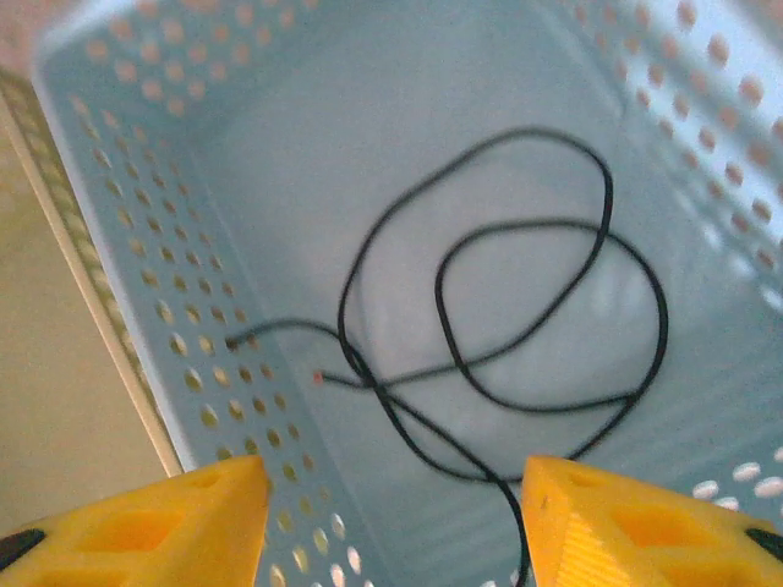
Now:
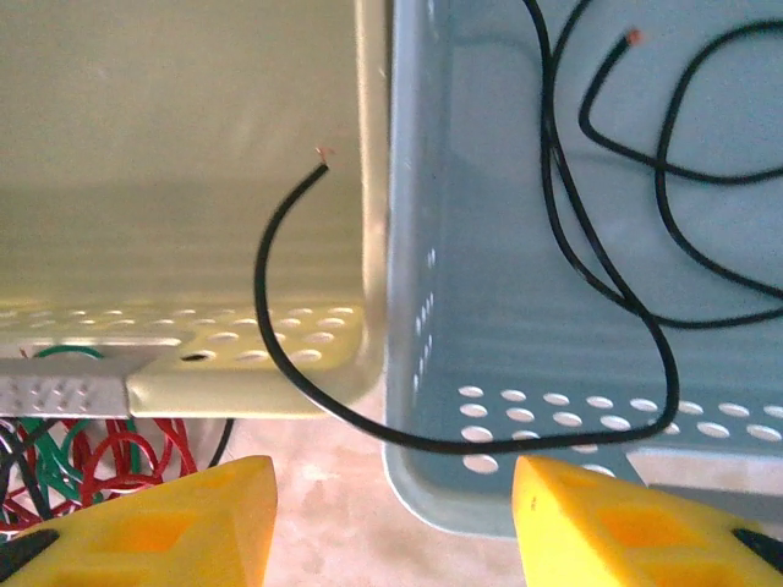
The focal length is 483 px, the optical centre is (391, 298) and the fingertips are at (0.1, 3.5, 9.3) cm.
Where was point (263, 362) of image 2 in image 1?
out of view
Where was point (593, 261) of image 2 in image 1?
[458, 460]
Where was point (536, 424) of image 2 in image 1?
out of view
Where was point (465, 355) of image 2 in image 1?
[412, 585]
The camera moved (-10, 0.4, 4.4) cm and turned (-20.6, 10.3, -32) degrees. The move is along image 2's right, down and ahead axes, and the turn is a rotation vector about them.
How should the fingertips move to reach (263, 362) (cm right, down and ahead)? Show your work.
Match in image 1: out of view, so can't triangulate
Depth ≈ 11.7 cm
Right of the camera = (x - centre x) * depth / focal length = (263 - 391) * 11.7 / 483 = -3.1 cm
Down from the camera = (y - centre y) * depth / focal length = (362 - 298) * 11.7 / 483 = 1.6 cm
Offset = (right, down, depth) - fingertips = (-3.1, 1.6, 11.7) - (0.1, 3.5, 9.3) = (-3.2, -1.9, 2.4) cm
Would the fingertips close on that exact spot? no
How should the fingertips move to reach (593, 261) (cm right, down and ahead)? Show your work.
Match in image 1: (458, 460)
Lens distortion: small
Corrected for the turn = (458, 460) rotated by (20.6, -10.3, 32) degrees = (328, 276)
Shift in x = 328 - 593 = -265 px
Pixels from centre = 328 - 391 = -63 px
Depth = (focal length * move right - pixels from centre * move ahead) / shift = (483 * (-10) - (-63) * 4.4) / (-265) = (-4830 - (-277.2)) / (-265) = -4552.8 / (-265) = 17.2 cm
Right of the camera = (x - centre x) * depth / focal length = (593 - 391) * 17.2 / 483 = 7.2 cm
Down from the camera = (y - centre y) * depth / focal length = (261 - 298) * 17.2 / 483 = -1.3 cm
Offset = (right, down, depth) - fingertips = (7.2, -1.3, 17.2) - (0.1, 3.5, 9.3) = (7.1, -4.8, 7.9) cm
Would the fingertips close on that exact spot? no
